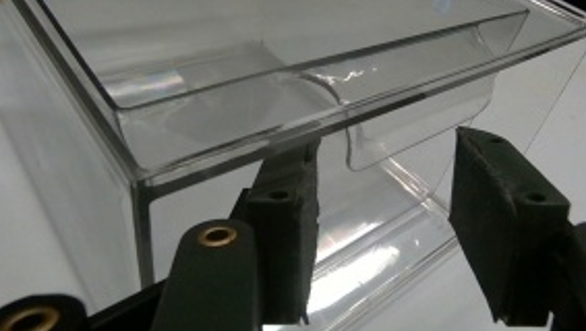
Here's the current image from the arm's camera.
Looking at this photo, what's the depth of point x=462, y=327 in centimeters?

17.6 cm.

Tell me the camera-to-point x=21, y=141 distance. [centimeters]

18.5 cm.

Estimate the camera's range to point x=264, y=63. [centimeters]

29.4 cm.

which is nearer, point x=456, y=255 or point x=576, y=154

Point x=456, y=255.

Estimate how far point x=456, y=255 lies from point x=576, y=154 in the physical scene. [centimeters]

14.2 cm.

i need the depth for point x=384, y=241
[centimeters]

20.3 cm.

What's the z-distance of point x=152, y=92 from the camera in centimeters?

25.5 cm.

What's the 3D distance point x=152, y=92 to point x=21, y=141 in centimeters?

8.2 cm.

